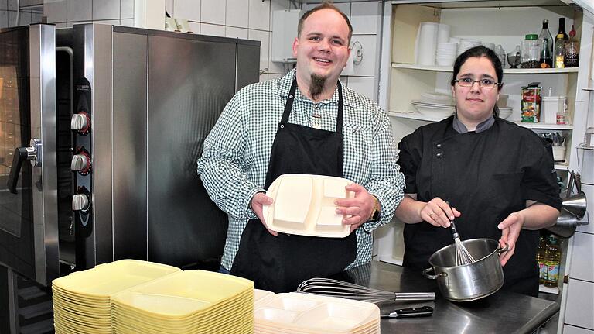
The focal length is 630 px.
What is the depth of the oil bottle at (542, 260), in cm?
288.3
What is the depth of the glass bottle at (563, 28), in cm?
285.4
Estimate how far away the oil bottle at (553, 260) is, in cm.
286.1
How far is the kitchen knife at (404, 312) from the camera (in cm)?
154.0
